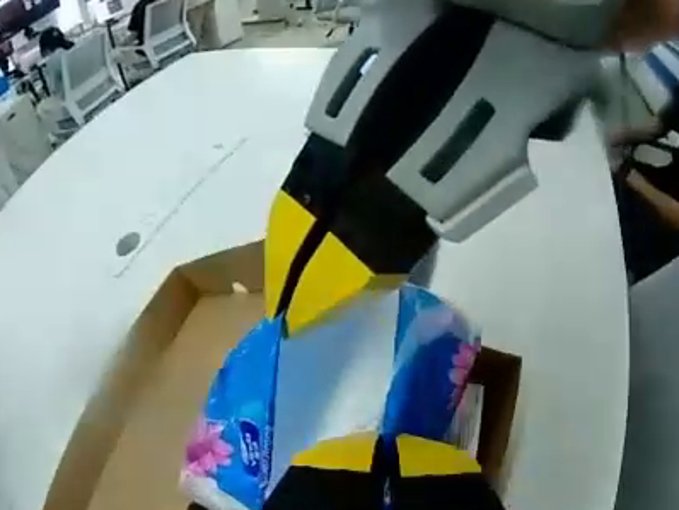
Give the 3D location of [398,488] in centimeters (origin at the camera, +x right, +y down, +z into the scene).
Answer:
(1.2, 5.4, 7.0)

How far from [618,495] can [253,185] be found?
54.1cm

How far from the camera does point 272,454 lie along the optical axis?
0.360ft

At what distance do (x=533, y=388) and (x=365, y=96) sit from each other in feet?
0.895

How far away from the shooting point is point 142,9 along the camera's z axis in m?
1.870

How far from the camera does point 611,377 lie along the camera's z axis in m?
0.247

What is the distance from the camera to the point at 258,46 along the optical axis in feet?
10.335

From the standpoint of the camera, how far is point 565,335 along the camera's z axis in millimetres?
283

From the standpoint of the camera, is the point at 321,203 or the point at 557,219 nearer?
the point at 321,203

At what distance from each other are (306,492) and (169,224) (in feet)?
1.422

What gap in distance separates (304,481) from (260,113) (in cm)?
62.4

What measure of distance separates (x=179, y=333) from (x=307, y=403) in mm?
244

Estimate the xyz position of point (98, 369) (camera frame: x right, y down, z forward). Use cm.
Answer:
(-26.5, 11.7, 31.0)

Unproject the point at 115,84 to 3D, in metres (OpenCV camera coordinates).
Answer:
(-1.644, -1.204, 1.994)

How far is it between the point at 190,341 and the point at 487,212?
27.7 cm

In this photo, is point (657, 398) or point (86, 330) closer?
point (657, 398)

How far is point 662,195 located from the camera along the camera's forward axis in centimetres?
57.5

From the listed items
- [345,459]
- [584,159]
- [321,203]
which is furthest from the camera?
[584,159]

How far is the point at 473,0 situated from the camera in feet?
0.241

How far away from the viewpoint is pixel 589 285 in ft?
1.026

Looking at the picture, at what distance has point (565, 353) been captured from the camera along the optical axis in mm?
272

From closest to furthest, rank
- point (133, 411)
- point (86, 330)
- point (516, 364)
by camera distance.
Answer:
point (516, 364) < point (133, 411) < point (86, 330)

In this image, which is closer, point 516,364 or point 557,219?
point 516,364
